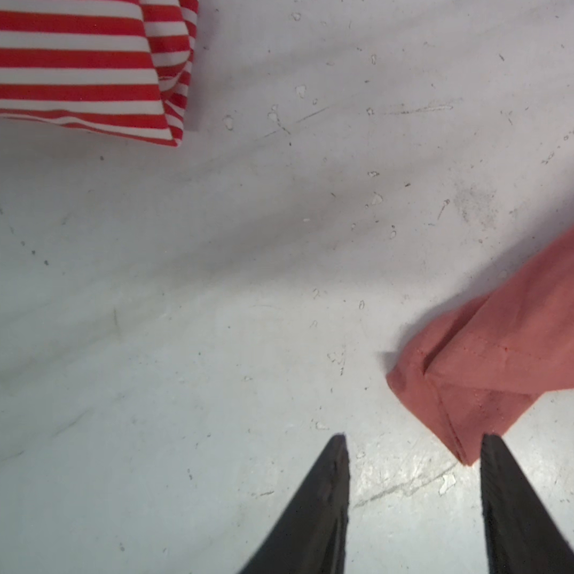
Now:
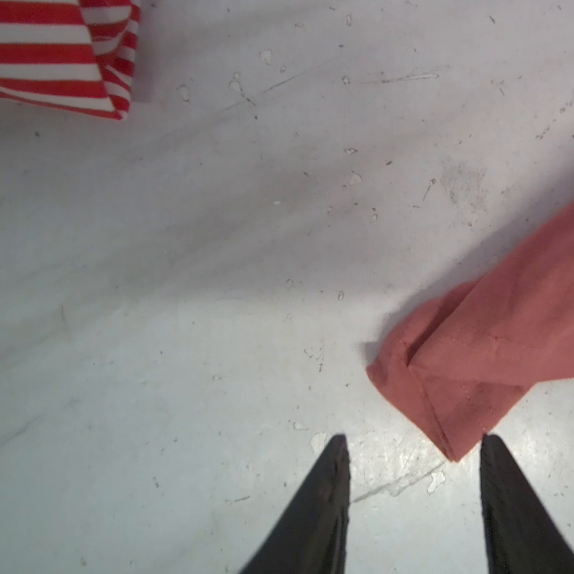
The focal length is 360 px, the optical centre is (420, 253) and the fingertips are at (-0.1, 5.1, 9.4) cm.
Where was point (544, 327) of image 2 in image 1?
[550, 339]
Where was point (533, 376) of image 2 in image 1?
[541, 386]
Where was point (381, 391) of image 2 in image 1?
[399, 397]
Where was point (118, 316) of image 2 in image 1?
[163, 319]
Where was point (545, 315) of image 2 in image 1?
[551, 328]
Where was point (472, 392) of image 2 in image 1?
[484, 399]
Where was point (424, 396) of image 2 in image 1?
[439, 403]
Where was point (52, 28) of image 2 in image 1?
[128, 72]
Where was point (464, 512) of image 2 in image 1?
[473, 514]
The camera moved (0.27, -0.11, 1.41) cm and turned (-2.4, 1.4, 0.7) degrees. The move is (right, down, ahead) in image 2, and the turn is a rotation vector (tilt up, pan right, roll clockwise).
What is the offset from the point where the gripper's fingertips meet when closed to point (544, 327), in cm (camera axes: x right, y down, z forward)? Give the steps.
Same point in image 1: (550, 339)
Lens distortion: small
Corrected for the turn = (550, 339) rotated by (2.4, -1.4, -0.7) degrees = (540, 321)
Parallax in y = 321 - 327 = -6 px, too small to triangulate
Estimated depth: about 13.9 cm
Right of the camera: about 4.8 cm
Down from the camera: about 2.7 cm
From the fingertips = (right, down, depth) - fingertips = (4.8, 2.7, 13.9) - (-0.1, 5.1, 9.4) = (4.9, -2.4, 4.5) cm
Between the fingers? no
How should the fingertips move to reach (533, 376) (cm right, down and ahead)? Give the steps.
Same point in image 1: (541, 386)
Lens distortion: small, but non-square pixels can throw off triangulation
Estimated depth: about 15.4 cm
Right of the camera: about 4.9 cm
Down from the camera: about 4.9 cm
From the fingertips = (right, down, depth) - fingertips = (4.9, 4.9, 15.4) - (-0.1, 5.1, 9.4) = (5.0, -0.2, 6.0) cm
Between the fingers? no
